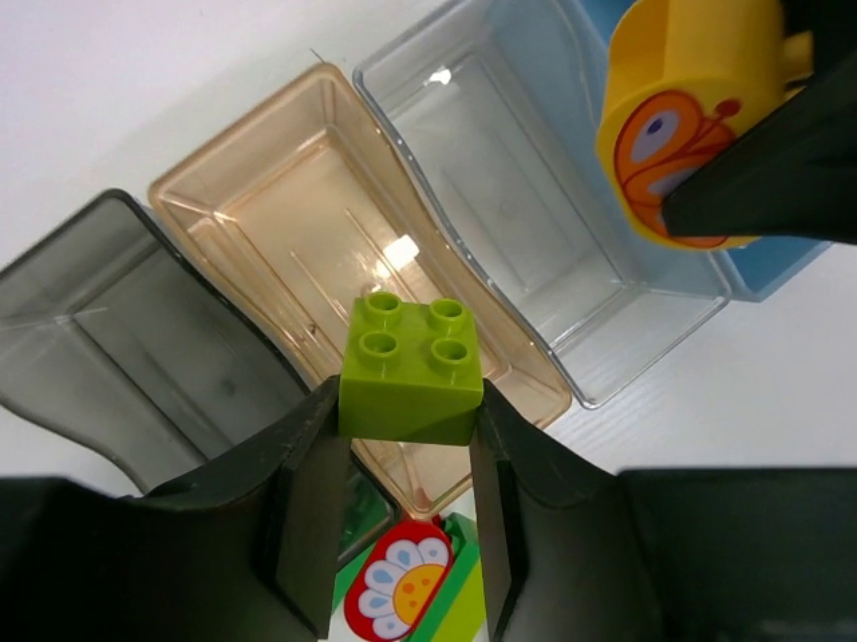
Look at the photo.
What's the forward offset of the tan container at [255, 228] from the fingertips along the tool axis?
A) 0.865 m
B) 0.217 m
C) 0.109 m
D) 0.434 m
C

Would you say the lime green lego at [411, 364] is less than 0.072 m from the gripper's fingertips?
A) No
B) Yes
B

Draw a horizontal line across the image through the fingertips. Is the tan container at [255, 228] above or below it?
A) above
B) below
A

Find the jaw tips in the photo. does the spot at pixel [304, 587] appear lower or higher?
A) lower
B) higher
A

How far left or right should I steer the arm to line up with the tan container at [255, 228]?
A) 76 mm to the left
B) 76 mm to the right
A

